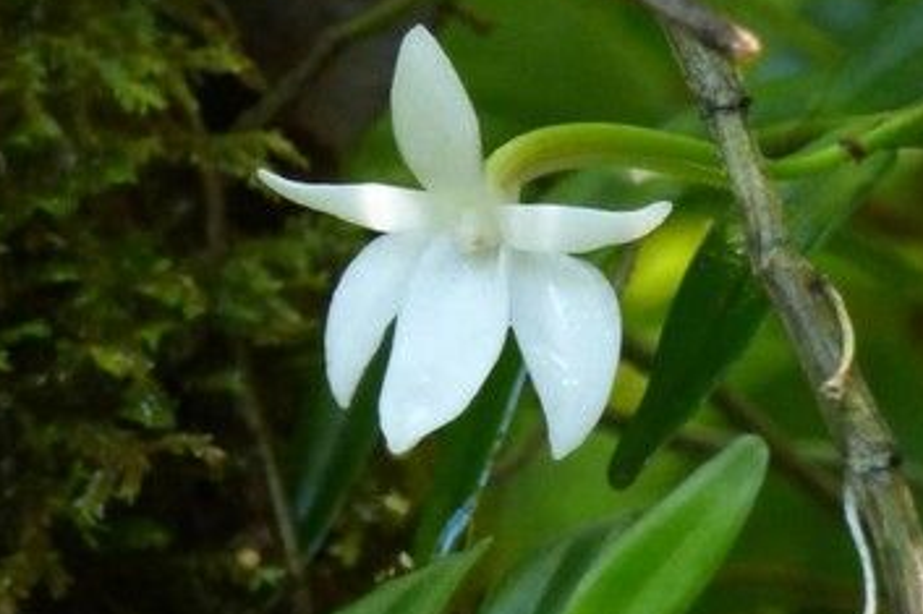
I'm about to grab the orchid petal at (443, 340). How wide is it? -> The orchid petal at (443, 340): about 0.009 m.
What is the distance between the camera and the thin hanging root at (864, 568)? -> Maybe 0.286 m.
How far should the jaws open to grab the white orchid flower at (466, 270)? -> About 0.039 m, judging by the image.
